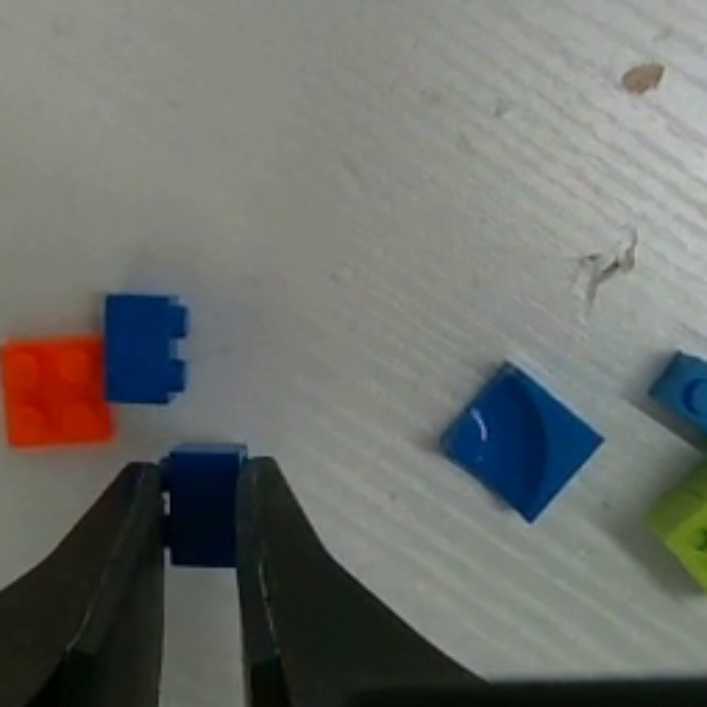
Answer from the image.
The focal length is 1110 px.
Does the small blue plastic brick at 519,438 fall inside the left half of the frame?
No
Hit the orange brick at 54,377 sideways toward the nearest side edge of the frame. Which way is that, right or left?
Left
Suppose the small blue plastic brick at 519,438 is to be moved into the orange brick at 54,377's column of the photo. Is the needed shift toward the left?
Yes
